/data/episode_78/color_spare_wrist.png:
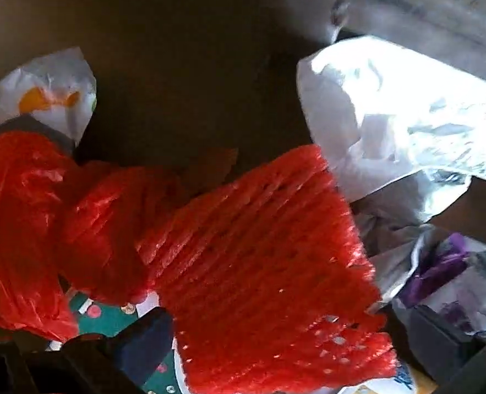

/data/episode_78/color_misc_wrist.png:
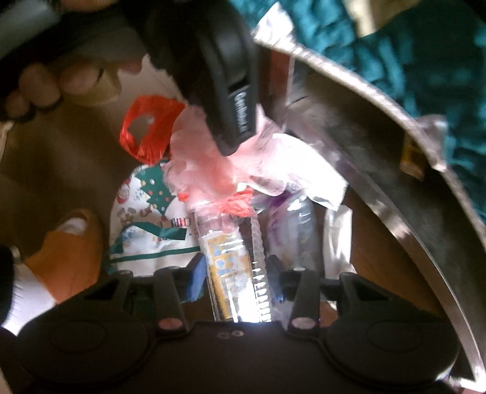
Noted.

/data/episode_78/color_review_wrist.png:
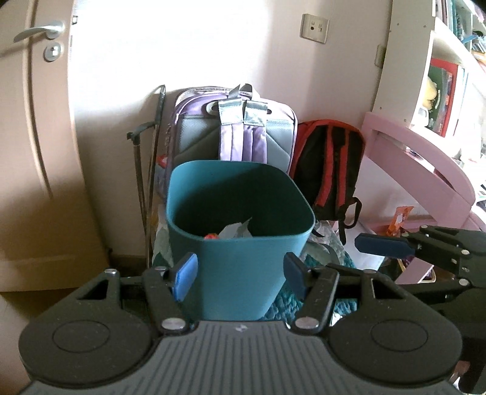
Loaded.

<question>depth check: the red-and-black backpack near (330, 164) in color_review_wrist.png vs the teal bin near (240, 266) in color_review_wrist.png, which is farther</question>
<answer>the red-and-black backpack</answer>
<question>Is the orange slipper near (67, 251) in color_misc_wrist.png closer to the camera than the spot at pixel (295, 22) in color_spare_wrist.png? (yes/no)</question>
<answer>no</answer>
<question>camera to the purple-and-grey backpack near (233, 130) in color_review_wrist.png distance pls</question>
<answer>17.7 inches</answer>
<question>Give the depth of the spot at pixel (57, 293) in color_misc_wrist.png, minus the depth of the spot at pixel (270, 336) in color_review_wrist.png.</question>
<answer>5.5 inches</answer>
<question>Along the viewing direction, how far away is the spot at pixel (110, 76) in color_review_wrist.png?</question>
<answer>19.5 inches</answer>
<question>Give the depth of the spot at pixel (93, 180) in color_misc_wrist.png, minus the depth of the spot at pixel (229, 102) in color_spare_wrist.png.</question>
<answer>4.9 inches</answer>
